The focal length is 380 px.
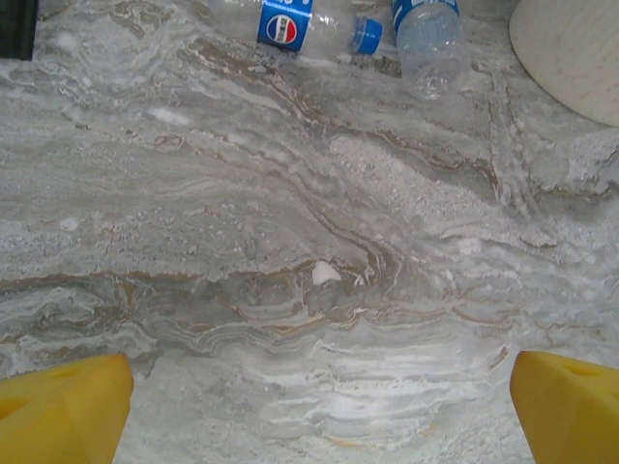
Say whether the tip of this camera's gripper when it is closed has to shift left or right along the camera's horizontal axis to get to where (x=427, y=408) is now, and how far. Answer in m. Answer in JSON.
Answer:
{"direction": "right", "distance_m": 0.076}

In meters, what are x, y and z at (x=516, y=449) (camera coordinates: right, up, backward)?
(0.141, -0.151, -0.261)

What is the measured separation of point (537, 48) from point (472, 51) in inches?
2.75

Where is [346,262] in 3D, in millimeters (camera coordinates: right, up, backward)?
(25, -23, -290)

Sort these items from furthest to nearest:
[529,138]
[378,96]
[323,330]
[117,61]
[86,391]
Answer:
[529,138], [378,96], [117,61], [323,330], [86,391]

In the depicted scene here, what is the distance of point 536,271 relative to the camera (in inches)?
12.92

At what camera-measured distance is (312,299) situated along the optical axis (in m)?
0.272

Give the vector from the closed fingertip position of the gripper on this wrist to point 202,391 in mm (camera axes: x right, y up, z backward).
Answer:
(-70, -62, -139)

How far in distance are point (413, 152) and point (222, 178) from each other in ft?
0.578

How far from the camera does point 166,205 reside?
10.87 inches

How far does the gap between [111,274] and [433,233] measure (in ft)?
0.808

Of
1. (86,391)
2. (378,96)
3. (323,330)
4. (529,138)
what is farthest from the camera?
(529,138)

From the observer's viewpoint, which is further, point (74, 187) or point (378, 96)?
point (378, 96)

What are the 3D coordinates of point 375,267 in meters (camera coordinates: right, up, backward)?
(0.048, -0.027, -0.294)

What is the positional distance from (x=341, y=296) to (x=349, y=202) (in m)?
0.080

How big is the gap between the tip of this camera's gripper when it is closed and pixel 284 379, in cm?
16.6

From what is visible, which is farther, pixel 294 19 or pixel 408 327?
pixel 294 19

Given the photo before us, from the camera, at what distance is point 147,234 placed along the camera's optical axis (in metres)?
0.264

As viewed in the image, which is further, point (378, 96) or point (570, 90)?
point (570, 90)

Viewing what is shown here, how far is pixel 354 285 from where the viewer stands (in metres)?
0.284

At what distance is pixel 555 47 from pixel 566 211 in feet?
0.608

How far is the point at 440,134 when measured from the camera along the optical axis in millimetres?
370

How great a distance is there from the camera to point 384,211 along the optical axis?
31.7 cm

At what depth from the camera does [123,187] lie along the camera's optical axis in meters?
0.274

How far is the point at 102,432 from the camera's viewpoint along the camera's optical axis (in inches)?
3.24

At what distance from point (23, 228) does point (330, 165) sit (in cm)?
22.6

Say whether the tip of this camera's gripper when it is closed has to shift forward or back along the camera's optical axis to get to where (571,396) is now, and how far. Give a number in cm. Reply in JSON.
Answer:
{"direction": "back", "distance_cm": 2.1}
